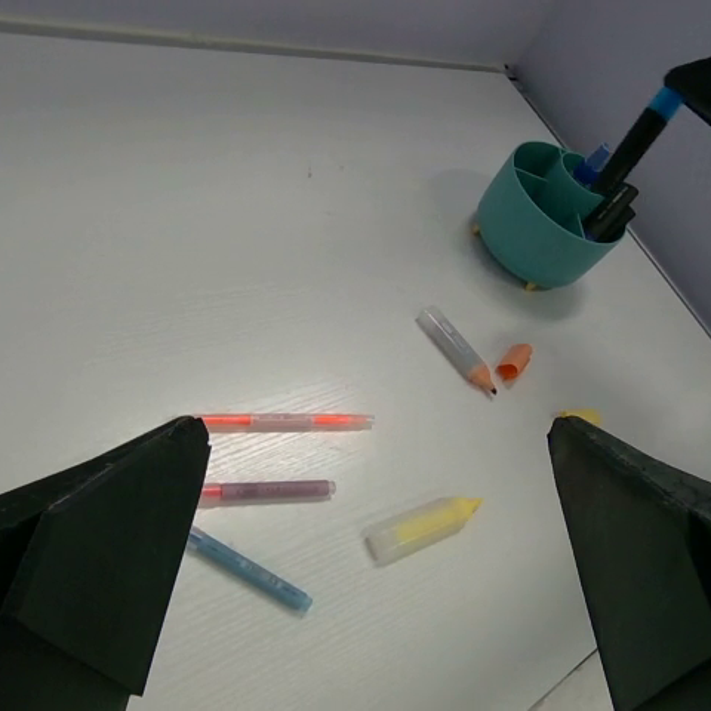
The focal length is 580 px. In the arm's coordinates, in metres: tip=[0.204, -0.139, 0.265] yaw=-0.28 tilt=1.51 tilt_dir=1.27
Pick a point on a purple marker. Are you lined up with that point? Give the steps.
Purple marker: pixel (317, 489)
Where the gripper would land if lowered straight down: (212, 621)
Offset right in the picture ≈ 0.057 m
Offset up in the picture ≈ 0.091 m
Picture right, in the arm's axes = (cos(yaw), sin(yaw)) = (cos(-0.28), sin(-0.28)) = (0.961, -0.276)
Picture up, in the arm's axes = (-sin(yaw), cos(yaw)) = (0.276, 0.961)
Move = offset right × picture right + offset up × picture up = 0.057 × (0.961, -0.276) + 0.091 × (0.276, 0.961) = (0.080, 0.072) m
Target = tip + move = (0.204, -0.139) + (0.080, 0.072) = (0.284, -0.067) m
Distance to move = √(0.080² + 0.072²) = 0.108 m
Lined up (within 0.02 m)? 0.108 ≥ 0.02, so no
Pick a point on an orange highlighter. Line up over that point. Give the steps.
Orange highlighter: pixel (433, 322)
Where the gripper would land if lowered straight down: (212, 621)
Offset right in the picture ≈ 0.156 m
Offset up in the picture ≈ 0.278 m
Picture right, in the arm's axes = (cos(yaw), sin(yaw)) = (cos(-0.28), sin(-0.28)) = (0.961, -0.276)
Picture up, in the arm's axes = (-sin(yaw), cos(yaw)) = (0.276, 0.961)
Move = offset right × picture right + offset up × picture up = 0.156 × (0.961, -0.276) + 0.278 × (0.276, 0.961) = (0.227, 0.224) m
Target = tip + move = (0.204, -0.139) + (0.227, 0.224) = (0.431, 0.085) m
Distance to move = √(0.227² + 0.224²) = 0.319 m
Lined up before the move (within 0.02 m)? 0.319 ≥ 0.02, so no
